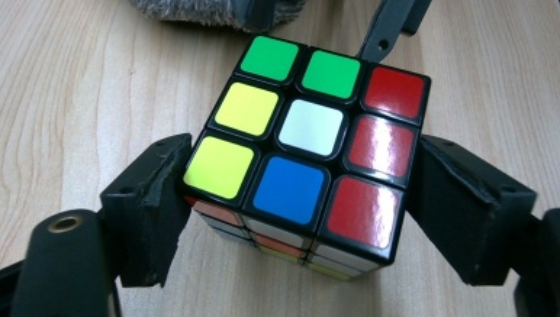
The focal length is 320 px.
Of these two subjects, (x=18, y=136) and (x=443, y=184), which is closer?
(x=443, y=184)

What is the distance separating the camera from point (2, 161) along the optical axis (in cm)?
14.5

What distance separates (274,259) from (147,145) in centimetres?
8.0

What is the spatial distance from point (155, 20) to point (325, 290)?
17.0 cm

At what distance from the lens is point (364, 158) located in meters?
0.07

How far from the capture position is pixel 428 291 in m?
0.12

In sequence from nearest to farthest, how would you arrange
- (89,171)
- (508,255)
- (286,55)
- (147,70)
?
(508,255) < (286,55) < (89,171) < (147,70)

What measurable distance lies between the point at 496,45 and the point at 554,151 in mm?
65

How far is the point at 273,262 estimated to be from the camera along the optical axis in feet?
0.41

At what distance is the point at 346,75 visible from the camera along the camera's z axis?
8.4 centimetres

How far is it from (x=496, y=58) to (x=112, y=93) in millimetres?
202

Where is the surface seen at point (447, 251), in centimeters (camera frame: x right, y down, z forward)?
(4.0, 2.2, 7.5)

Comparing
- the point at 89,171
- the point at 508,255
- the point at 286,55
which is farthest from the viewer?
the point at 89,171

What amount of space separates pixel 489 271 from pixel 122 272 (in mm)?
77

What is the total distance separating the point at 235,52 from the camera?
0.560 ft

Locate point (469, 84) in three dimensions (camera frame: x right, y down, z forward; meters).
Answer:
(0.096, -0.037, 0.159)

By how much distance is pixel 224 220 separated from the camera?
8.4 centimetres

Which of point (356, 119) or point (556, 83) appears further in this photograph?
point (556, 83)

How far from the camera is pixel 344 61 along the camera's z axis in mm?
86

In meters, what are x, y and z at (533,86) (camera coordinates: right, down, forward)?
(0.127, -0.036, 0.158)

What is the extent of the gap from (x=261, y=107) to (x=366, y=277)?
8.1 cm

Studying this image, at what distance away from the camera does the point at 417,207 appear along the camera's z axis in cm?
8.5

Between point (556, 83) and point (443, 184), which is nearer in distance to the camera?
point (443, 184)
